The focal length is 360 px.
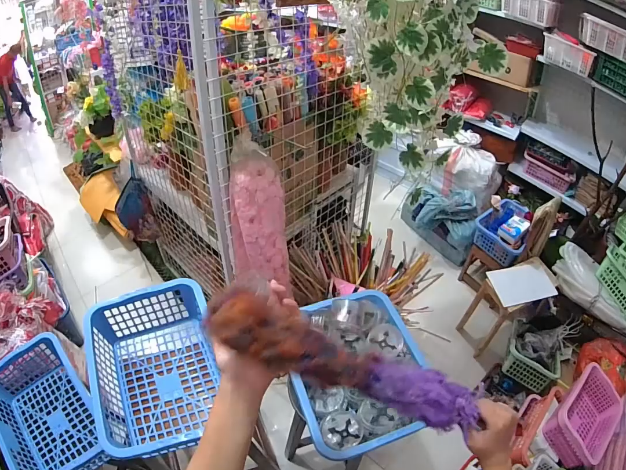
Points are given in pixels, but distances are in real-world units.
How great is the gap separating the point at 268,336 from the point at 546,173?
2441mm

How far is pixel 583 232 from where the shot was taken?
1.70 m

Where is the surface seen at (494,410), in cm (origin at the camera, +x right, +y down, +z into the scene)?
(24.5, 23.3, 38.4)

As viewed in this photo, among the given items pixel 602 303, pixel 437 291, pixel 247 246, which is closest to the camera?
pixel 247 246

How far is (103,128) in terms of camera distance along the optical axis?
1878mm

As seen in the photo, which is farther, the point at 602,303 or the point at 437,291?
the point at 437,291

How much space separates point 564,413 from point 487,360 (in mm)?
703

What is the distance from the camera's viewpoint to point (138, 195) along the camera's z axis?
1.59m

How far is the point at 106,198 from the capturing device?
2069 millimetres

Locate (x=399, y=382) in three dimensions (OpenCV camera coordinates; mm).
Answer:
(100, 168, 372)

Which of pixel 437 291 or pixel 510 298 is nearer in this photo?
pixel 510 298

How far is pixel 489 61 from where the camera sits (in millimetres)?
614

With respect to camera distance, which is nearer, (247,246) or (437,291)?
(247,246)

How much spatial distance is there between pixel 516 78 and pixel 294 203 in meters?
1.68

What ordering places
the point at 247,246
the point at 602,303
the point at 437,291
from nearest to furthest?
the point at 247,246
the point at 602,303
the point at 437,291

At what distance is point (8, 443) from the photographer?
0.53 meters

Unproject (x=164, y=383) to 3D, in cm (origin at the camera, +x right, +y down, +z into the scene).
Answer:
(-35.5, 37.1, 76.5)

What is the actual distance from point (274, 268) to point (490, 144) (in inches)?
73.00

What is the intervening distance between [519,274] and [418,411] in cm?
146.8

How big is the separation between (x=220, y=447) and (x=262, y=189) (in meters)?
0.68

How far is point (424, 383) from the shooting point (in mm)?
384

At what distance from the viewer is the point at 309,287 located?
1.30 meters

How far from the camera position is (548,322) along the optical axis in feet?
4.74
